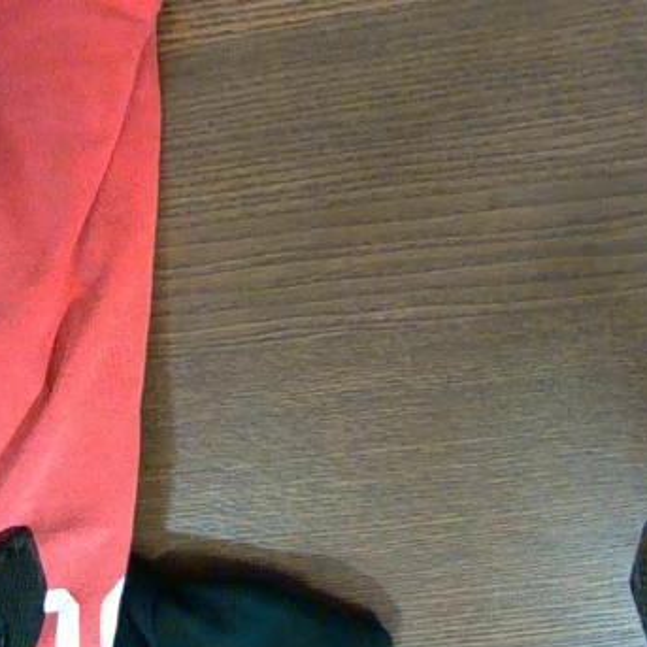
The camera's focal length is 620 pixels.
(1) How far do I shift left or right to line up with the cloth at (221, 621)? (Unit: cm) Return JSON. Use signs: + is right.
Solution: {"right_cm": -4.4}
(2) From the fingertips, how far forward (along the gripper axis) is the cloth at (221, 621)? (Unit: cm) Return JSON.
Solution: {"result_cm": 8.5}
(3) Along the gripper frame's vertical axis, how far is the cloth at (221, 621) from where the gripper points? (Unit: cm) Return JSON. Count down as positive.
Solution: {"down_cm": 11.9}
